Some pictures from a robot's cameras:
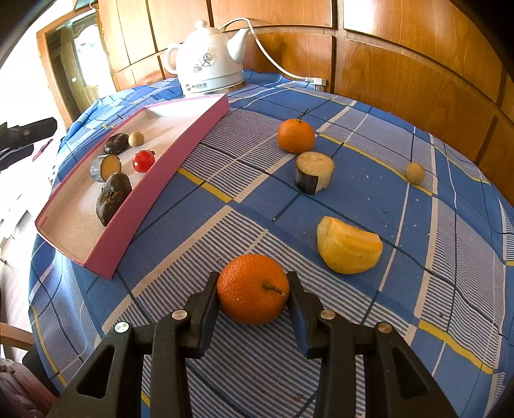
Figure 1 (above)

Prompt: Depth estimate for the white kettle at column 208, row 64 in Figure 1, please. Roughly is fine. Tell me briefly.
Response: Roughly 29 centimeters.

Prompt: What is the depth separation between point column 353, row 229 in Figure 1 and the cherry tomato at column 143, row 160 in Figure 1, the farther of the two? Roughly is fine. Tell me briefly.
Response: 7 centimeters behind.

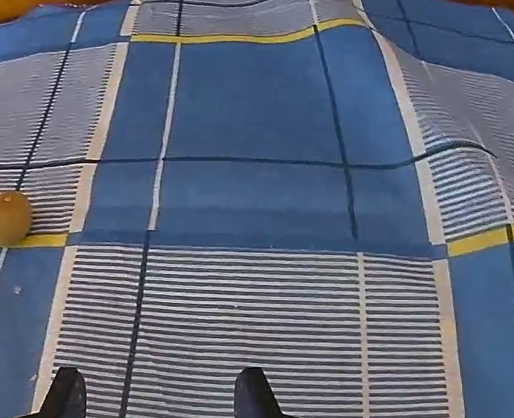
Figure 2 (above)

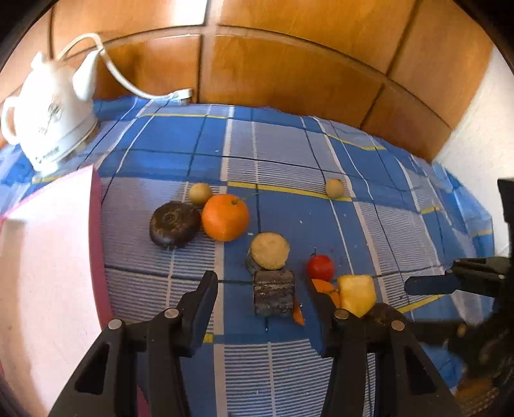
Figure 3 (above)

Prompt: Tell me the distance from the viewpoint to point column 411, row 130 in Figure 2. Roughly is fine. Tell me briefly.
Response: It's roughly 22 centimeters from the lens.

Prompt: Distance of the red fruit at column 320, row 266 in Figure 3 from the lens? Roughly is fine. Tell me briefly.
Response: It's 16 centimeters away.

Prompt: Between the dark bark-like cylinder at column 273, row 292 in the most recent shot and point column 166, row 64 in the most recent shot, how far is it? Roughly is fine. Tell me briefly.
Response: Close to 42 centimeters.

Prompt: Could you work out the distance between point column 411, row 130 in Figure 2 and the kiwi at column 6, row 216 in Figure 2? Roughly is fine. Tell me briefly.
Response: I'd say 21 centimeters.

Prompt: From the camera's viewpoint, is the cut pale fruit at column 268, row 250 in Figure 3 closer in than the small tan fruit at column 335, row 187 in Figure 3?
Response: yes

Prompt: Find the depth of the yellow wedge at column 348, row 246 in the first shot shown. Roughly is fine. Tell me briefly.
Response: That's 11 centimeters.

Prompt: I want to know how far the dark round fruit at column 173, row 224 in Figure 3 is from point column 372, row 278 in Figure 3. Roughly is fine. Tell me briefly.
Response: It comes to 21 centimeters.

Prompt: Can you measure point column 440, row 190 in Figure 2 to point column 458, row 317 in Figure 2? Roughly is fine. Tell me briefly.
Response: Best guess: 6 centimeters.

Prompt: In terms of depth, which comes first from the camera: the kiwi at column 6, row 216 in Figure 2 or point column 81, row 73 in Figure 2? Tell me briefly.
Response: The kiwi at column 6, row 216 in Figure 2 is in front.

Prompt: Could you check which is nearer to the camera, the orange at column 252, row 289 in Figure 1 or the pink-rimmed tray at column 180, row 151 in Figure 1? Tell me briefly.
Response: The orange is nearer.

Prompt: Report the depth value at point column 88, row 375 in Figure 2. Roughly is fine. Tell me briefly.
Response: About 17 centimeters.

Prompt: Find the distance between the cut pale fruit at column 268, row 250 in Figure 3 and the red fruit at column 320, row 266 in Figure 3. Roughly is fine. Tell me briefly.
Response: ~5 centimeters

